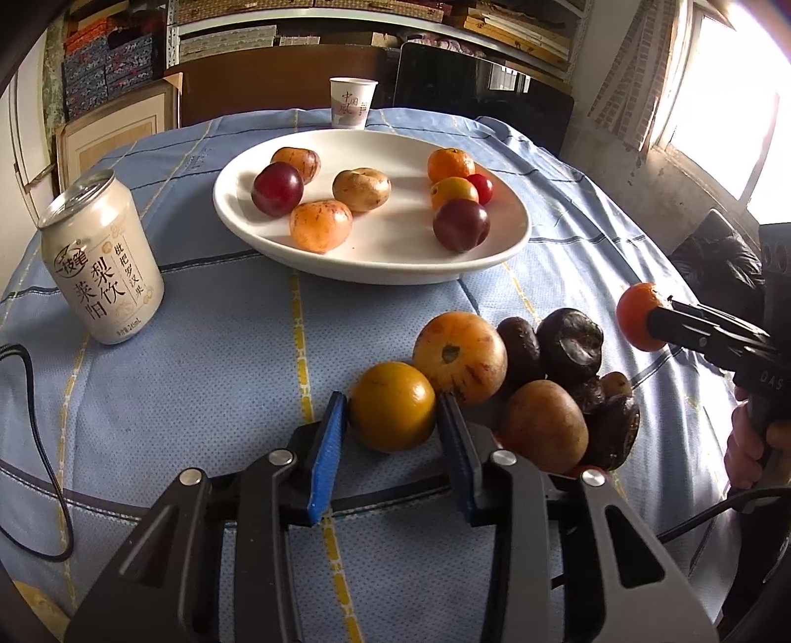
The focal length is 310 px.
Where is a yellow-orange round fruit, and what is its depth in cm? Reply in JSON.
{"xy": [393, 413], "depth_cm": 10.7}
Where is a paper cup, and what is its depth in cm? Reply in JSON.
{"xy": [352, 103], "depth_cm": 35.8}
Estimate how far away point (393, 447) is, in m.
0.110
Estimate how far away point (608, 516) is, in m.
0.050
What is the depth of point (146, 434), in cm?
10.7
